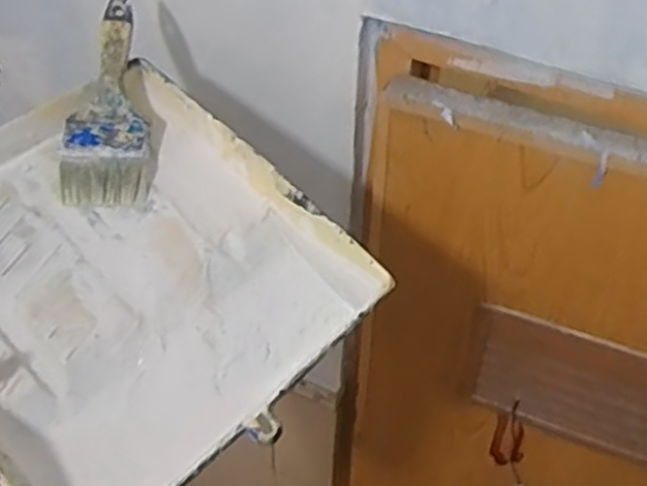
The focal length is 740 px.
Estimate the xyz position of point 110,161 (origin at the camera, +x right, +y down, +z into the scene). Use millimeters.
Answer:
(-186, -72, 655)

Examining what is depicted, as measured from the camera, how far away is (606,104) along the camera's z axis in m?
0.628

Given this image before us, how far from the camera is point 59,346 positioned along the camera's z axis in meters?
0.584

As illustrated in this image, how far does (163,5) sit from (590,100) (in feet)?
1.477

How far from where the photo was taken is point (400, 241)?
82.0 cm

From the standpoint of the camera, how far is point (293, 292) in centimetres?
63.3

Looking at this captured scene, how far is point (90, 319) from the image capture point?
0.595m

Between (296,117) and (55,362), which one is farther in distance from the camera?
(296,117)

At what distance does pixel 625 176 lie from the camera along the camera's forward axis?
640 mm

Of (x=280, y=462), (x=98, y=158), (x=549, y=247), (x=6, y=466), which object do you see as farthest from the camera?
(x=280, y=462)

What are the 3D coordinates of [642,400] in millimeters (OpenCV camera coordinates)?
(361, 178, 823)

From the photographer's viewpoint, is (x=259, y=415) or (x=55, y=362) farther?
(x=55, y=362)

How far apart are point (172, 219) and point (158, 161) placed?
0.214 ft

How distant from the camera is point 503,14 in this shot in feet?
1.977

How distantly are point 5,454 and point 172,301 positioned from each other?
162 millimetres

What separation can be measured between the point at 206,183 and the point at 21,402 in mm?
231

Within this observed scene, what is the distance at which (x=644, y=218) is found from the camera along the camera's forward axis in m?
0.652

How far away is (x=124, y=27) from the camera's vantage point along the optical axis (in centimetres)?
69.3

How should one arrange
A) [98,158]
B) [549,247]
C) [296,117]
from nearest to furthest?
[98,158] → [549,247] → [296,117]

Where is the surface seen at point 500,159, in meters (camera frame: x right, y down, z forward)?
(0.167, -0.079, 0.684)

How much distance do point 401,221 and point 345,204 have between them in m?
0.068

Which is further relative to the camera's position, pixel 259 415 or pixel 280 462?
pixel 280 462

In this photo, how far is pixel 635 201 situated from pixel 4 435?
21.21 inches
